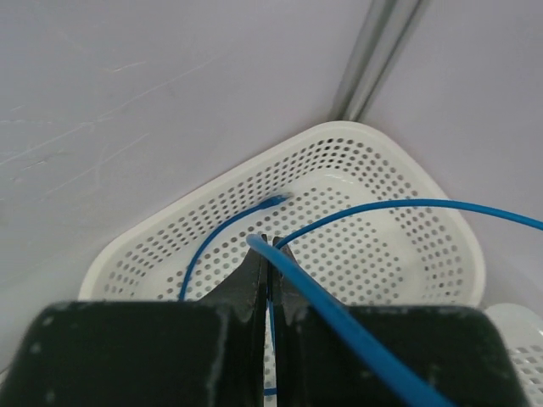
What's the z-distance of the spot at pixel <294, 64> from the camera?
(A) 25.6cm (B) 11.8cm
A
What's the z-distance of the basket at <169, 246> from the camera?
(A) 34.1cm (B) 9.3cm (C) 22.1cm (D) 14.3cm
A
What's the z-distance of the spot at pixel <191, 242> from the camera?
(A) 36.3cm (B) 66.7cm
A
